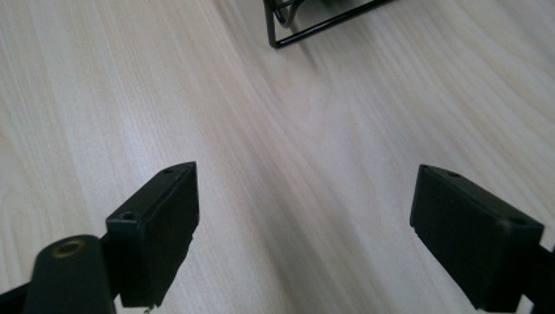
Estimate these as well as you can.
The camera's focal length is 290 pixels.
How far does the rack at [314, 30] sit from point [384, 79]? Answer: 51 millimeters
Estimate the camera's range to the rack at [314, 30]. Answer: 172 millimeters
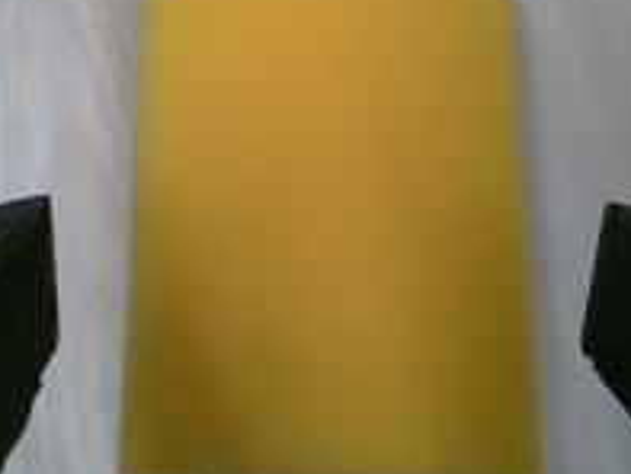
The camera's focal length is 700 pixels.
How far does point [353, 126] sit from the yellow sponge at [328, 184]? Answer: 11 millimeters
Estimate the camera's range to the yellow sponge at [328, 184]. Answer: 124 millimeters
